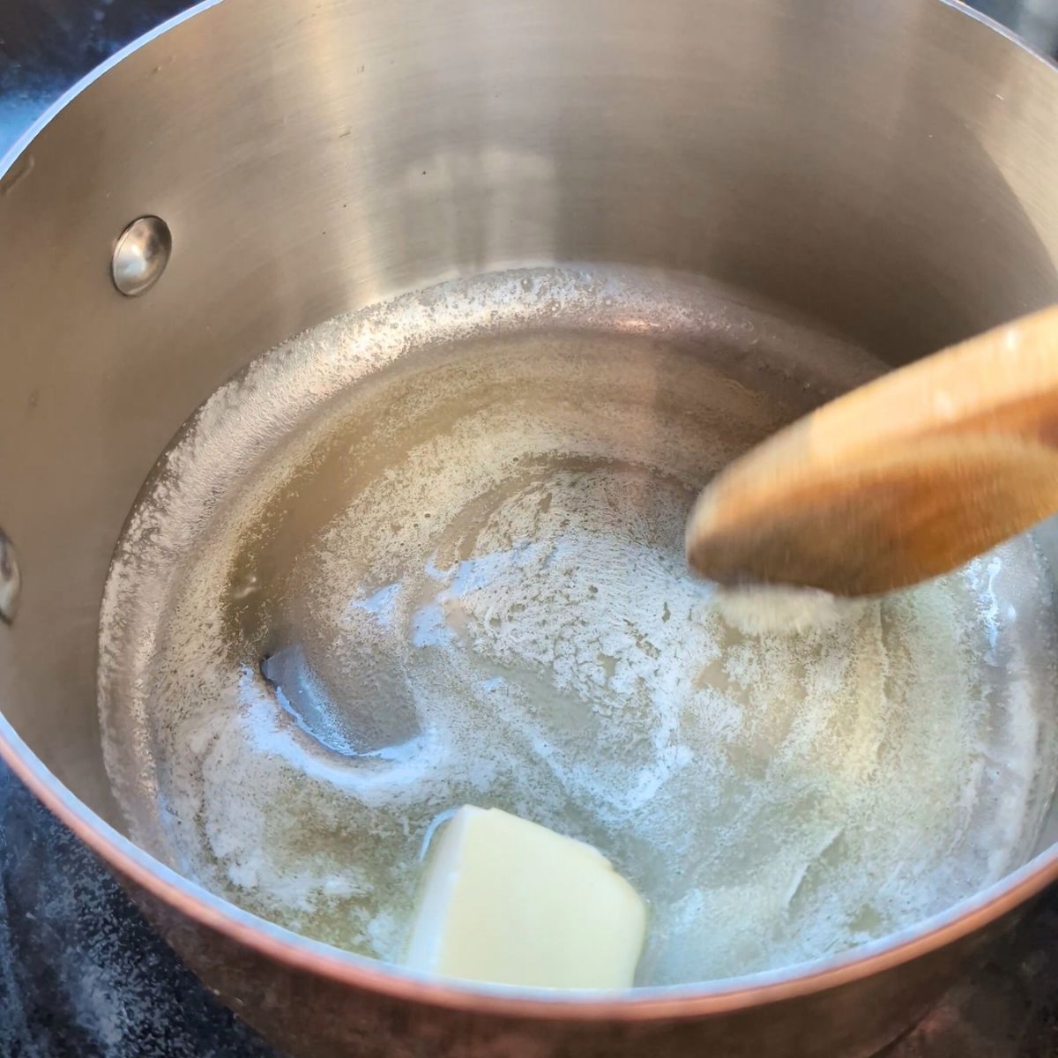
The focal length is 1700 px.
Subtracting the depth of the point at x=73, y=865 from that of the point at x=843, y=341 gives eight centimetres.
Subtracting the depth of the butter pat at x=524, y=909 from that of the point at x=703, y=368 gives nine centimetres.
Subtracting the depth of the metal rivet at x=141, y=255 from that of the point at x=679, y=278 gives five centimetres.
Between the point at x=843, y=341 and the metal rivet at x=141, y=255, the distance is thirteen centimetres.
